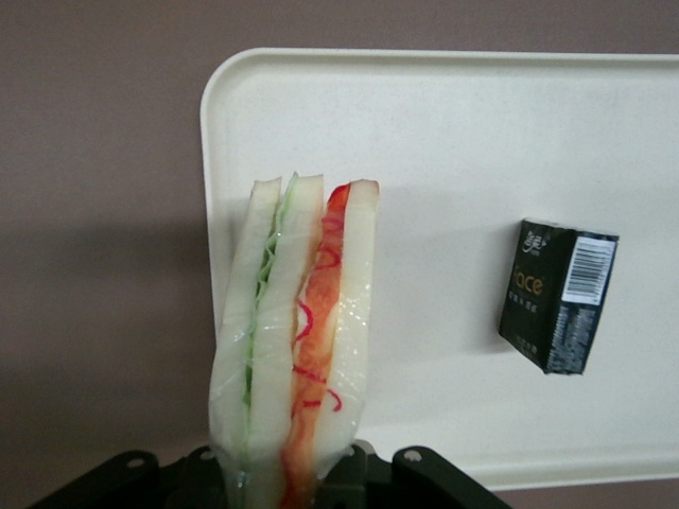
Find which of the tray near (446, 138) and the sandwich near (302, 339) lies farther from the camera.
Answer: The tray.
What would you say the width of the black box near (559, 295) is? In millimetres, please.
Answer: ~52 millimetres.
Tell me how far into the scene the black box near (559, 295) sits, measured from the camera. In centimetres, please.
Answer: ~20.5 centimetres.
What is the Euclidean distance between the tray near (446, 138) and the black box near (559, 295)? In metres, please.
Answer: ~0.106 metres.
